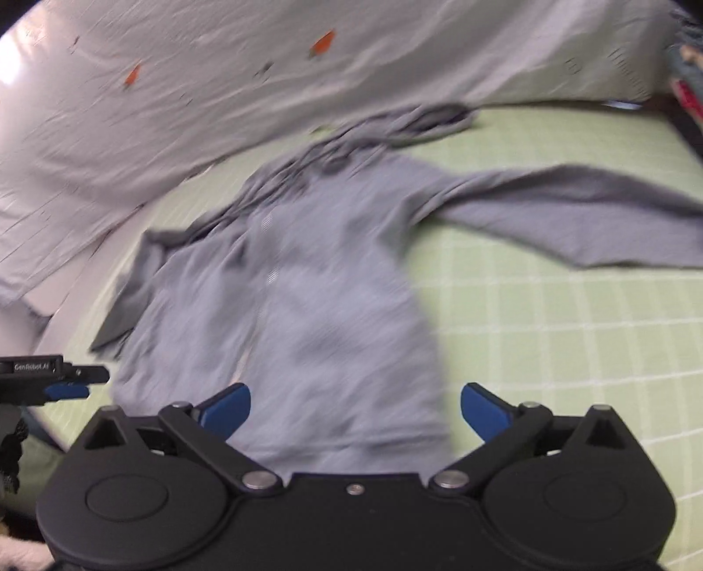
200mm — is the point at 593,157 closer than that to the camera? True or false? false
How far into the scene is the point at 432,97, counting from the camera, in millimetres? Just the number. 490
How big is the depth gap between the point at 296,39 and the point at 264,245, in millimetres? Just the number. 82
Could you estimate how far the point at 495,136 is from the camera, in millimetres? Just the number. 402
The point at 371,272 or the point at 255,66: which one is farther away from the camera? point at 255,66
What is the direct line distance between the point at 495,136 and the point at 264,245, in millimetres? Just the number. 356
